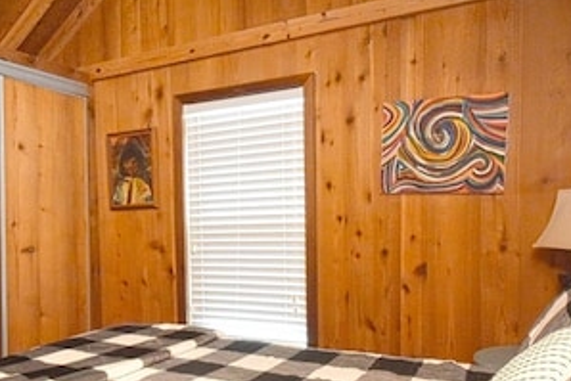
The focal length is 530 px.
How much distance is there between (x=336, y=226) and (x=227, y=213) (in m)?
0.71

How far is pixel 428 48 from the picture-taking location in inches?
112

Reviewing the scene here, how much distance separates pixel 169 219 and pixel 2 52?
1.36 meters

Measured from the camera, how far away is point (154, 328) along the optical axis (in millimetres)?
2246

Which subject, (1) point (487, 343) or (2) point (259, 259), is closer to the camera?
(1) point (487, 343)

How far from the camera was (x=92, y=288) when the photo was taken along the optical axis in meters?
3.54

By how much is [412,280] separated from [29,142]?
2.36 meters

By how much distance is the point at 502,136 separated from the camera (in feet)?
8.80

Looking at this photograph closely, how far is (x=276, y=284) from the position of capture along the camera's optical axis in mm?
3116

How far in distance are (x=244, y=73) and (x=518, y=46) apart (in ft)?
4.68

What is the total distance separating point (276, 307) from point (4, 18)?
2.48 meters

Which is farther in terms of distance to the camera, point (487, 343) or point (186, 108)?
point (186, 108)

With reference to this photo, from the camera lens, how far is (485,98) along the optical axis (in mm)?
2724

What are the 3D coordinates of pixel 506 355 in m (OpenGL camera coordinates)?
(0.87, -0.66, -2.13)

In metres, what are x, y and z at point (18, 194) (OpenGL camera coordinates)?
(-1.60, -0.03, -3.01)

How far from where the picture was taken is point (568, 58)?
104 inches

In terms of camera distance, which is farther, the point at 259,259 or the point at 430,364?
the point at 259,259

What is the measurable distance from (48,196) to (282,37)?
67.7 inches

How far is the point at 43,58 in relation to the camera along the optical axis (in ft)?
11.6

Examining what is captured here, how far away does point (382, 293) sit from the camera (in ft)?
9.30

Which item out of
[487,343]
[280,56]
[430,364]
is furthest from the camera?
[280,56]

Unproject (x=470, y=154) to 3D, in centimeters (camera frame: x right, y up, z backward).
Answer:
(88, 16, -272)

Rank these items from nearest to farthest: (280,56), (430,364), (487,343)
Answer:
(430,364) → (487,343) → (280,56)
